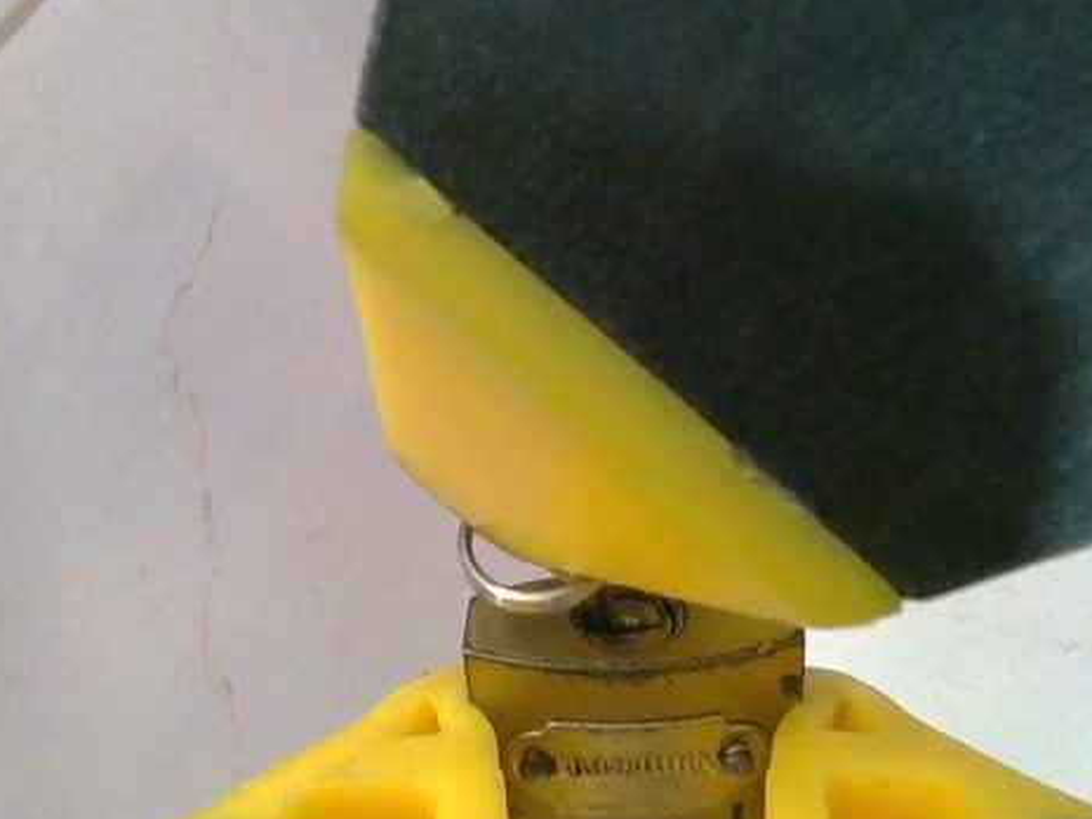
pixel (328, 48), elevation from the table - 0.00 meters
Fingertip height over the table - 0.14 meters
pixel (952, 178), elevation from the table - 0.21 meters
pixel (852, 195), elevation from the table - 0.21 meters
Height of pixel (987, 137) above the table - 0.21 meters
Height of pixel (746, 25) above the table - 0.21 meters
